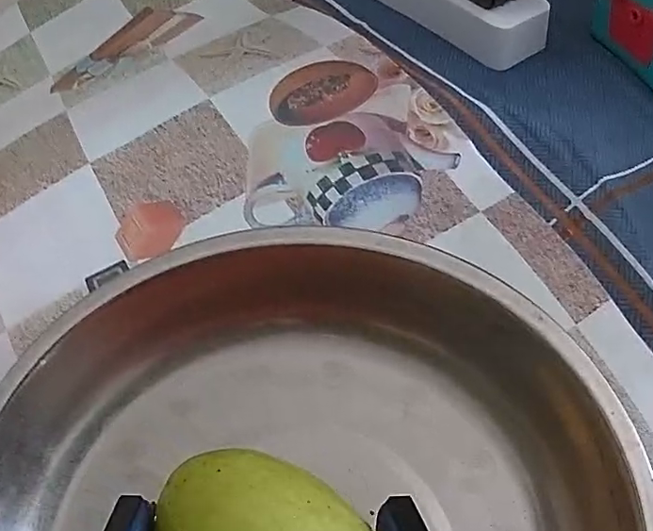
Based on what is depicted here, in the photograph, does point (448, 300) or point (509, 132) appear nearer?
point (448, 300)

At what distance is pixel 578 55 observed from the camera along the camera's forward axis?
0.935 ft

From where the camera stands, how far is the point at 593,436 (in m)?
0.15

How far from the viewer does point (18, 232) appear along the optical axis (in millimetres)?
238

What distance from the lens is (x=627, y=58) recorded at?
273mm

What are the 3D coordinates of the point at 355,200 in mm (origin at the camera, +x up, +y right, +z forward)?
(26, 12, 233)

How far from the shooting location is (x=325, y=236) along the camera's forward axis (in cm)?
19.1

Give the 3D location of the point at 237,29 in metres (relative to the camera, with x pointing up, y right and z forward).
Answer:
(0.137, -0.047, 0.310)

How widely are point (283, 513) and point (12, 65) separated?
36.2 centimetres

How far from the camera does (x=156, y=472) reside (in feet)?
0.60

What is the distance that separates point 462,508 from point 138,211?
0.17m

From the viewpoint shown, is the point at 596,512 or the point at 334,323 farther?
the point at 334,323

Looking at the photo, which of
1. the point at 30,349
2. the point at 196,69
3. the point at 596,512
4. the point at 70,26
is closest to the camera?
the point at 596,512

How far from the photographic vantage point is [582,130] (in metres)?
0.24

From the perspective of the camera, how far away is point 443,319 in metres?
0.18

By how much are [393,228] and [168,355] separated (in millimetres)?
99

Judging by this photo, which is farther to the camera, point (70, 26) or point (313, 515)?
point (70, 26)

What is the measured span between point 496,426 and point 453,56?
0.648 ft

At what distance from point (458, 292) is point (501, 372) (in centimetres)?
2.9

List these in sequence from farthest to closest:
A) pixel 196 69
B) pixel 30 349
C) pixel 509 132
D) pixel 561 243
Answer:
pixel 196 69
pixel 509 132
pixel 561 243
pixel 30 349

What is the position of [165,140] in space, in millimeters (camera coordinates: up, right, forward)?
(59, -72, 255)

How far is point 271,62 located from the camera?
0.903 ft
